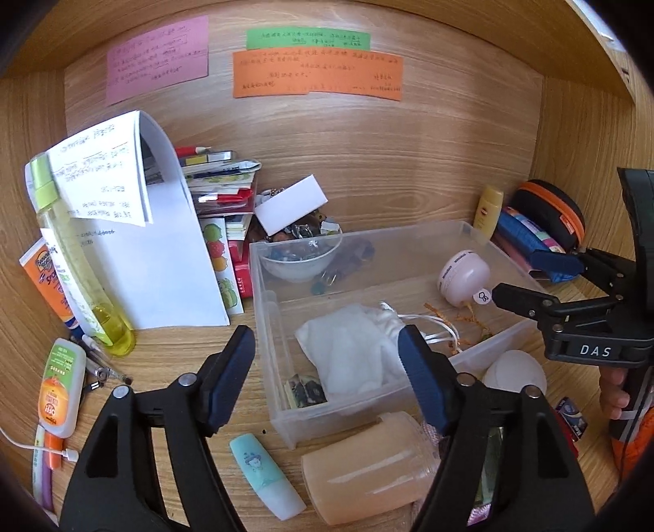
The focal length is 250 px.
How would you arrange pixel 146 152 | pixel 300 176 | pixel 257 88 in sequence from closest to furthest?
1. pixel 146 152
2. pixel 257 88
3. pixel 300 176

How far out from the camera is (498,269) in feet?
0.768

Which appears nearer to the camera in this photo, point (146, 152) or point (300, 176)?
point (146, 152)

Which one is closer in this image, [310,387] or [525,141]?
[310,387]

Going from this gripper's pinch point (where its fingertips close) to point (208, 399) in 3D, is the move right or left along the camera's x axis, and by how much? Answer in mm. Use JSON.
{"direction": "left", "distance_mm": 37}

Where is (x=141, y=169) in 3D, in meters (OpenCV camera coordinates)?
(-0.102, -0.053, 0.102)

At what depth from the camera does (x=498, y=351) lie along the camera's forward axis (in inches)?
6.60

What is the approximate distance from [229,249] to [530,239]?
1.338 feet

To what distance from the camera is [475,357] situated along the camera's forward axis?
0.139m

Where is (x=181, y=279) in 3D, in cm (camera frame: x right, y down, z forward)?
(-13.4, 1.3, 20.4)

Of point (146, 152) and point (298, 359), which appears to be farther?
point (298, 359)

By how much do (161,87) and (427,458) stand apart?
403 millimetres

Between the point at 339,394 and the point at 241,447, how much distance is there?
8.2 centimetres

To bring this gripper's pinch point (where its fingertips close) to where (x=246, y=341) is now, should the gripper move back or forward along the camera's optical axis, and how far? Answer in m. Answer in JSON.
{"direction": "back", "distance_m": 0.031}

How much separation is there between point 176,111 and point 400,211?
0.339m

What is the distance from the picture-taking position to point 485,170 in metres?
0.348

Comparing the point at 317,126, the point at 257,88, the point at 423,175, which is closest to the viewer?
the point at 257,88

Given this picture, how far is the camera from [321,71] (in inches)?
9.03

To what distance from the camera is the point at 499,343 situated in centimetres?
14.5

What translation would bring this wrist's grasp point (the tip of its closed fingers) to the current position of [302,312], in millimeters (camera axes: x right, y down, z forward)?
(-26, 14, 132)

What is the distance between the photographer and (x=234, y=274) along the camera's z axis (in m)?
0.234

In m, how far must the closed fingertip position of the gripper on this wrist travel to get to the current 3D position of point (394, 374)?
0.061

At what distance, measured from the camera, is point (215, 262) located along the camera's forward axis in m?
0.221

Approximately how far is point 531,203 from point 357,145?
0.313 metres

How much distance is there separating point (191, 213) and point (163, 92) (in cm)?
18.9

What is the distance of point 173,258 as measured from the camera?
0.191 m

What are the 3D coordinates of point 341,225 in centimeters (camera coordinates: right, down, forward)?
(2.0, -5.7, 35.5)
